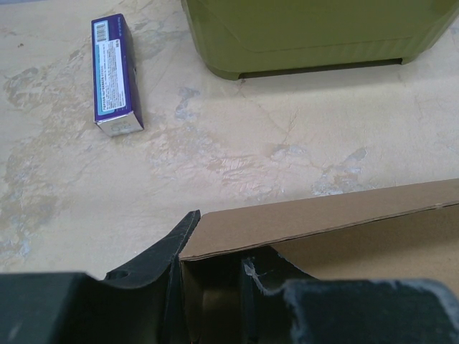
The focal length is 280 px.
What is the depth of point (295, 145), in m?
0.36
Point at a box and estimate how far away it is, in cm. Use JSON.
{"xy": [397, 232], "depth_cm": 17.4}
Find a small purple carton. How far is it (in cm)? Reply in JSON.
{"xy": [117, 104], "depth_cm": 34.7}
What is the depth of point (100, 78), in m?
0.36
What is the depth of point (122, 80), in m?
0.36
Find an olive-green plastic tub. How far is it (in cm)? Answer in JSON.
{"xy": [241, 36], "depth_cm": 31.7}
